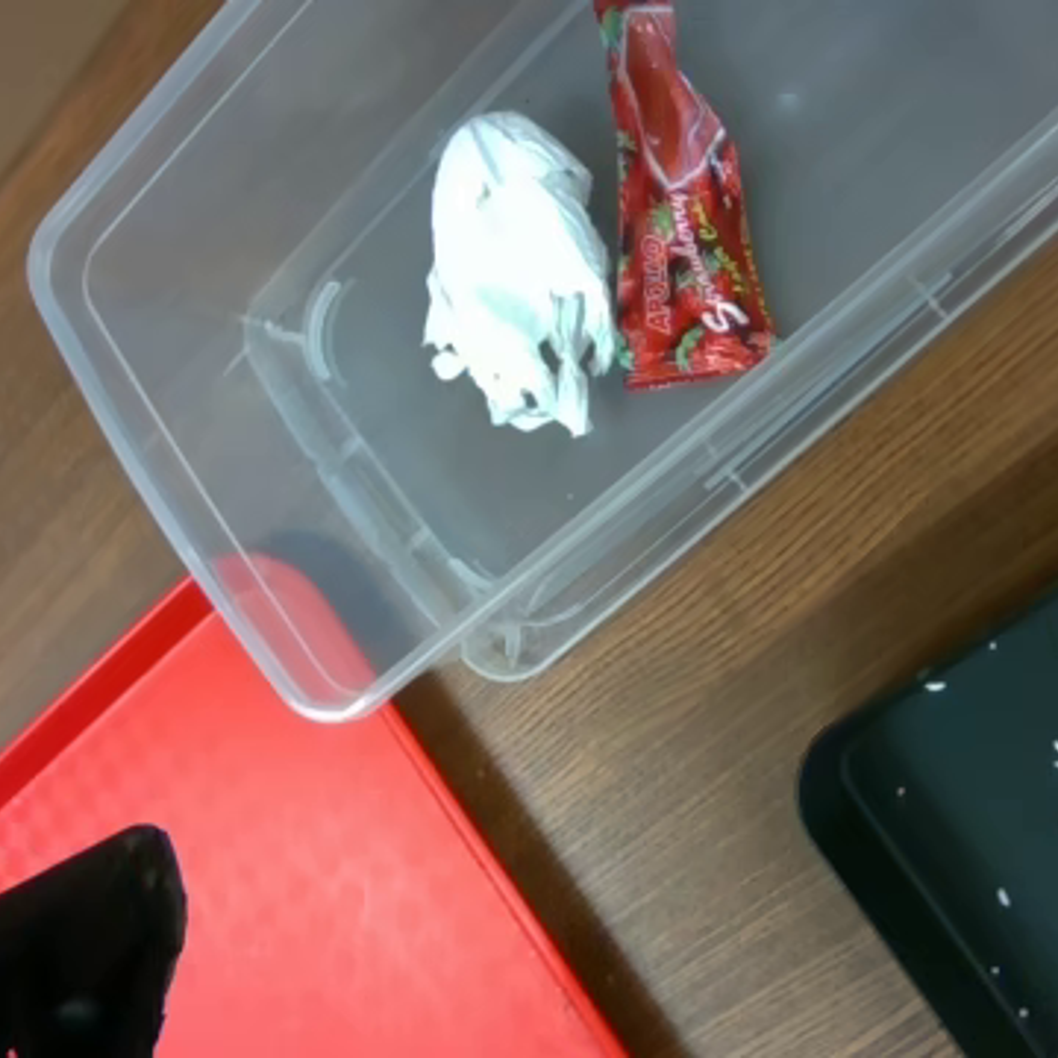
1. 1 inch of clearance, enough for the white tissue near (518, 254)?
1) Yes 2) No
2
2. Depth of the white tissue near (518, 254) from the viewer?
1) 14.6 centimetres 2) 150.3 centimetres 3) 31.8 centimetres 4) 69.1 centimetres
3
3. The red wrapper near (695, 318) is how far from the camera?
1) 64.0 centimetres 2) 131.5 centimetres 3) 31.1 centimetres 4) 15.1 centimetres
3
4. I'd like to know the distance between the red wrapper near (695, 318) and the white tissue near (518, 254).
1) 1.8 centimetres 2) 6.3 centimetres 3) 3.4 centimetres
2
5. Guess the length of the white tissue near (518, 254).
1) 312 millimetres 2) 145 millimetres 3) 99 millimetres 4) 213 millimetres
3
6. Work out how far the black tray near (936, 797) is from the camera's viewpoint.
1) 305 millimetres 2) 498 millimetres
1
